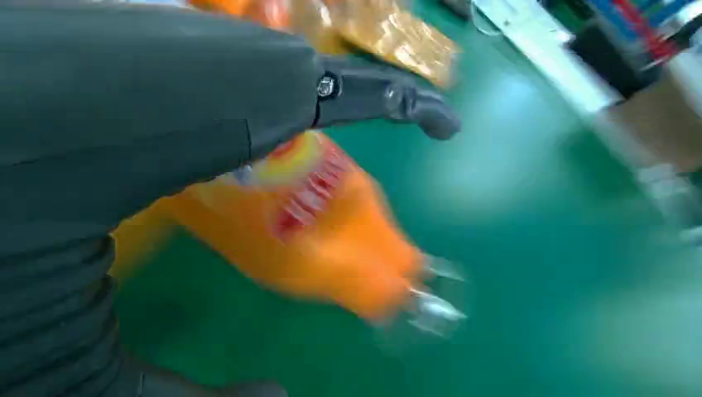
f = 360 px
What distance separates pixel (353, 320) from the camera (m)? 0.194m
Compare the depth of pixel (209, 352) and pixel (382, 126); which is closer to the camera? Pixel (209, 352)
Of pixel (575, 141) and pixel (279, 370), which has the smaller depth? Pixel (279, 370)
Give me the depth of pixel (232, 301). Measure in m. 0.168m
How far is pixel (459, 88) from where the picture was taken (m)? 0.384m
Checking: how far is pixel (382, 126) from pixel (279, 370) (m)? 0.194m
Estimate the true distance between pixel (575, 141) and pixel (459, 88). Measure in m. 0.215m
